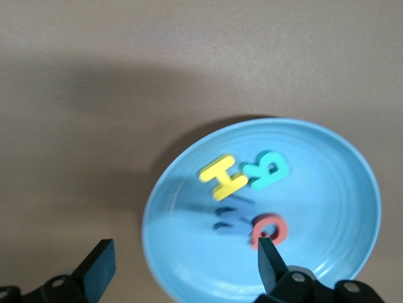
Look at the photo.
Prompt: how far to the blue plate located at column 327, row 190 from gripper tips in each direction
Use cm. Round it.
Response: 12 centimetres to the right, then 2 centimetres up, then 5 centimetres forward.

